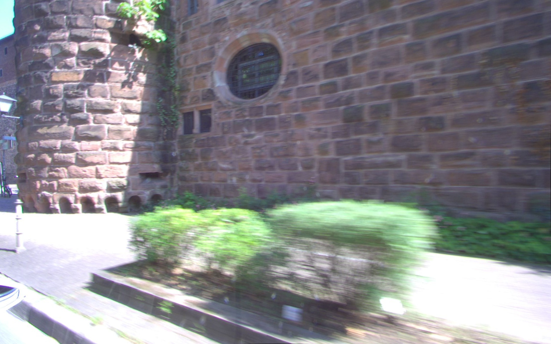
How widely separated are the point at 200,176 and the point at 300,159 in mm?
4009

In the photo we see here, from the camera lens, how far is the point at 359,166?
7041mm

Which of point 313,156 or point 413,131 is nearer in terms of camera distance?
point 413,131

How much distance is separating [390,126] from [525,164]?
262cm

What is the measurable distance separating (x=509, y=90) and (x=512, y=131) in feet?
2.51

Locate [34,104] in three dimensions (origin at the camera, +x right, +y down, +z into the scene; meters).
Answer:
(-8.05, -2.32, 9.39)

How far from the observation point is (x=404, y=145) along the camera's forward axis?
6.51 m

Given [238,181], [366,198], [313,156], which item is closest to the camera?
[366,198]

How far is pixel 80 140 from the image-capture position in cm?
922

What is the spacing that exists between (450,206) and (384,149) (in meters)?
1.85

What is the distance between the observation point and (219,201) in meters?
9.44

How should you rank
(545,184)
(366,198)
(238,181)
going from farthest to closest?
(238,181) > (366,198) > (545,184)

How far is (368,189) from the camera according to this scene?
7.00m

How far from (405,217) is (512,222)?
2107 mm

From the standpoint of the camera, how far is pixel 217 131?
956cm

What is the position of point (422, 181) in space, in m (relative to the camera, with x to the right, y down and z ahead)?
(3.32, 0.10, 6.39)

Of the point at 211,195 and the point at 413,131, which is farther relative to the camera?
the point at 211,195

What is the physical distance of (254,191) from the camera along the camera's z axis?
8768 mm

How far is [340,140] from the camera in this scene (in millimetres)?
7351

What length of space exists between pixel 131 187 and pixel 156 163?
1.13m

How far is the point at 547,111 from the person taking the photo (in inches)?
208

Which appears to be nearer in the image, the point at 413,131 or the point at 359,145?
the point at 413,131

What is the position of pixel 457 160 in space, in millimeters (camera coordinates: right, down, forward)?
(3884, -350, 6022)
